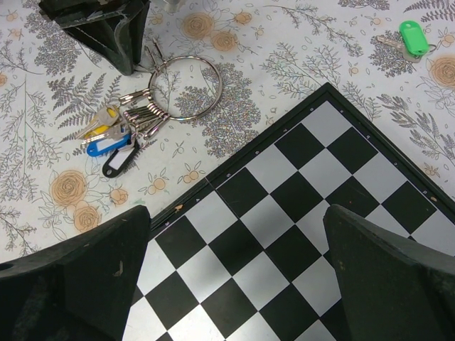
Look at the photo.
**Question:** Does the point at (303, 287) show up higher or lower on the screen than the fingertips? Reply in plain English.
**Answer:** In the 2D image, the point at (303, 287) appears lower than the fingertips.

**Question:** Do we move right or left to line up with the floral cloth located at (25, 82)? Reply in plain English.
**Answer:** It's left for the floral cloth.

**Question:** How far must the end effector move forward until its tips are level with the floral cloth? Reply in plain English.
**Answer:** 23.6 centimetres.

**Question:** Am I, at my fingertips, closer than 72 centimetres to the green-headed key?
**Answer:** yes

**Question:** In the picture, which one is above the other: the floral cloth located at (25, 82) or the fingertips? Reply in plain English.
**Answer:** In the picture, the floral cloth located at (25, 82) is above the fingertips.

